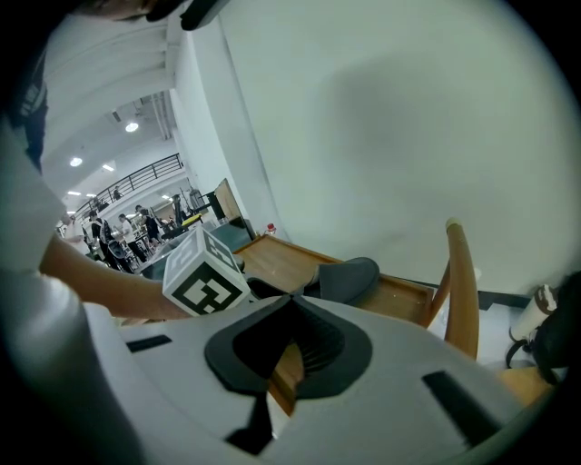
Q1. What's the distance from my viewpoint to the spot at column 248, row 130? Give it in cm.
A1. 58.3

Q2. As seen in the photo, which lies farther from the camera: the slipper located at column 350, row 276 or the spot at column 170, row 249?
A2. spot at column 170, row 249

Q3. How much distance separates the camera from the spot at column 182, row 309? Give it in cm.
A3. 10.2

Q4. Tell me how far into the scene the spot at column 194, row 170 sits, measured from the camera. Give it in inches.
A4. 77.6

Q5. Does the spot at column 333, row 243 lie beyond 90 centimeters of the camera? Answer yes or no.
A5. No

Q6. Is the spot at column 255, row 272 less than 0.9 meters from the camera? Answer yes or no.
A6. Yes

